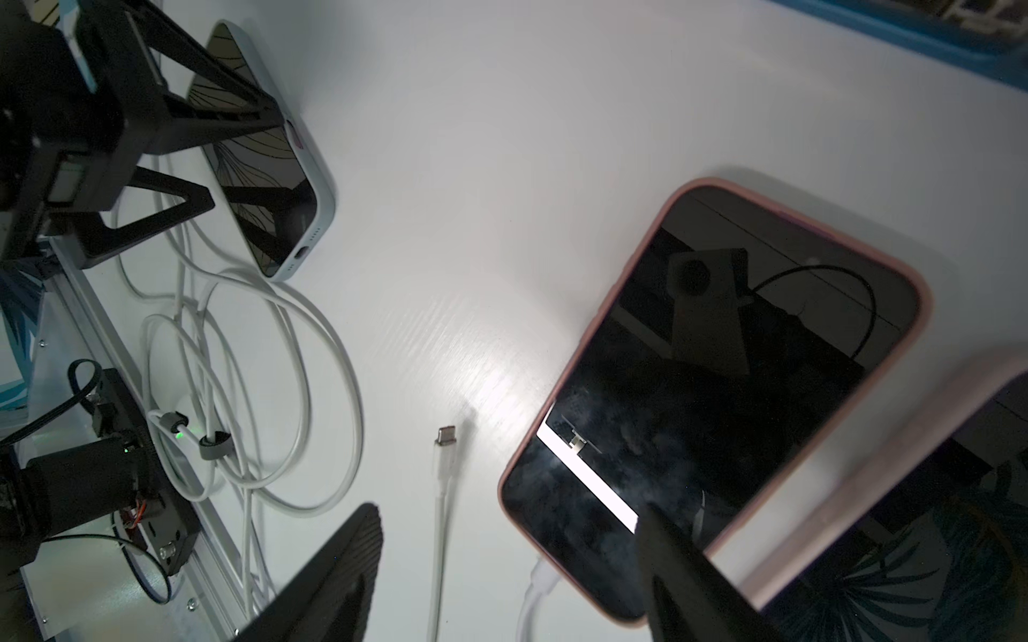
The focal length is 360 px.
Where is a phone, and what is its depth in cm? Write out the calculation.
Pixel: (755, 317)
Opposite edges: (538, 548), (828, 228)
Size in pixels = √((828 − 538)² + (548 − 228)²) = 432 px
Physical size ≈ 14.9 cm
Depth = focal length × physical size ÷ size in pixels = 360 × 14.9 ÷ 432 = 12.4 cm
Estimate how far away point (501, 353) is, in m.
0.165
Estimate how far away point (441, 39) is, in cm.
16.7
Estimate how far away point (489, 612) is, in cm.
17.9
